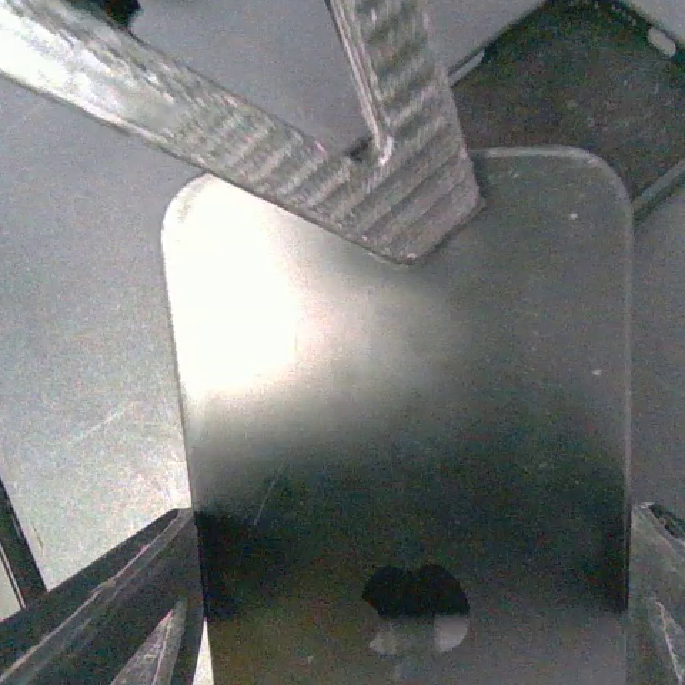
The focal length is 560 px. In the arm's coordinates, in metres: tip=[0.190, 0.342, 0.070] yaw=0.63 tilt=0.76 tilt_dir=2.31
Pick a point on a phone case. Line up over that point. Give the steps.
Phone case: pixel (617, 86)
Where the gripper would land: (412, 538)
Gap right in the image ≈ 0.063 m
Gap up in the image ≈ 0.137 m
Image right, in the arm's axes = (cos(yaw), sin(yaw)) = (cos(0.63), sin(0.63)) = (0.808, 0.589)
Image up, in the arm's axes = (-sin(yaw), cos(yaw)) = (-0.589, 0.808)
Move = gap right * image right + gap up * image up = 0.063 * (0.808, 0.589) + 0.137 * (-0.589, 0.808) = (-0.030, 0.148) m
New position = tip + move = (0.190, 0.342) + (-0.030, 0.148) = (0.160, 0.490) m
Length of the move = sqrt((-0.030)^2 + 0.148^2) = 0.151 m
Lined up already (within 0.02 m)? 0.151 >= 0.02, so no
